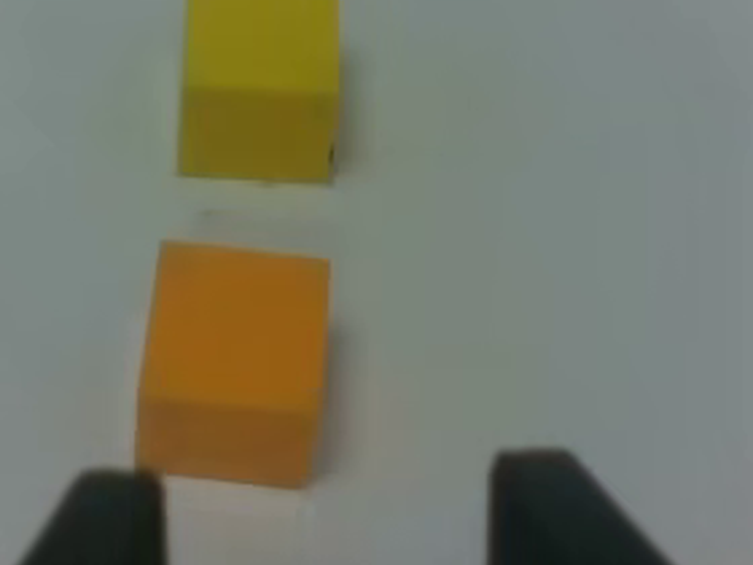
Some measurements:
Question: If I push the yellow cube located at column 259, row 73 from its left side, will it move toward the centre or away from the centre of the photo?
Answer: toward the centre

Question: If paint floods the photo upward from the bottom, does the yellow cube located at column 259, row 73 stay clear of it longer than the orange cube located at column 232, row 361?
Answer: yes

